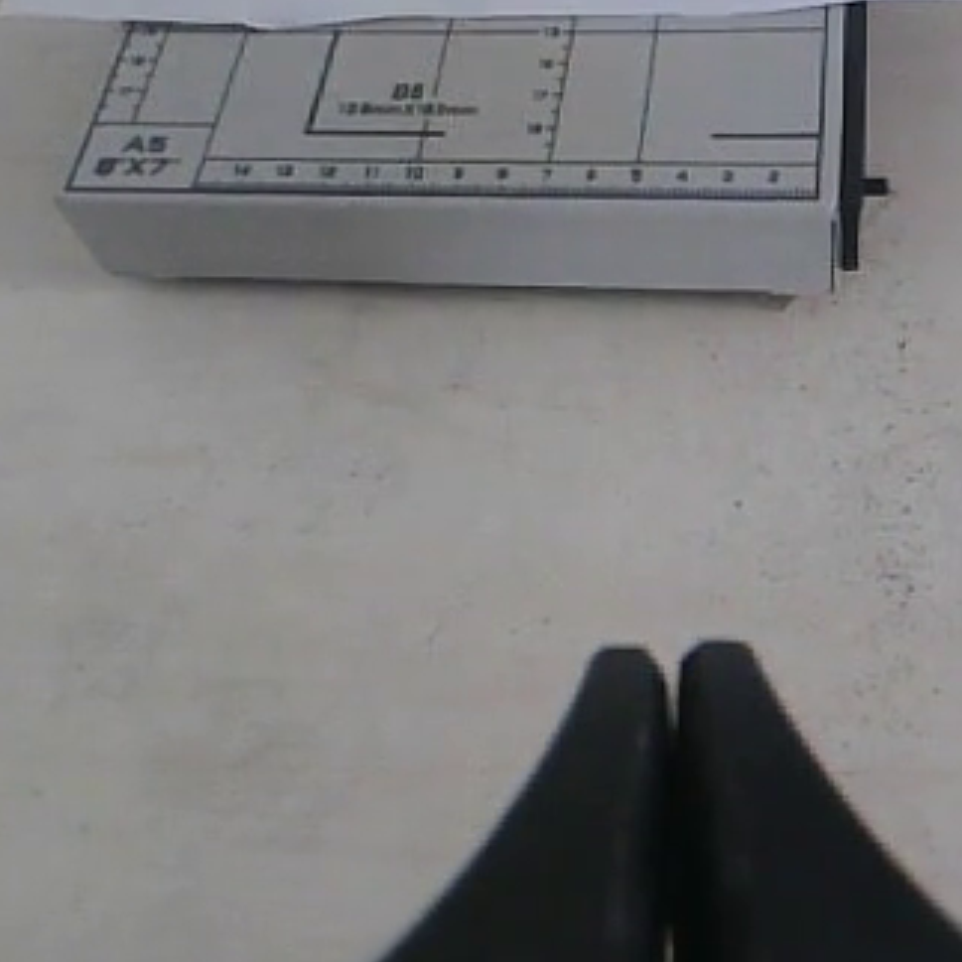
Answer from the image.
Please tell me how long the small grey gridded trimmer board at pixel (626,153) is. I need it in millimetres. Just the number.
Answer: 178
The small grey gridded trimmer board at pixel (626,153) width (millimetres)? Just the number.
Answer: 64
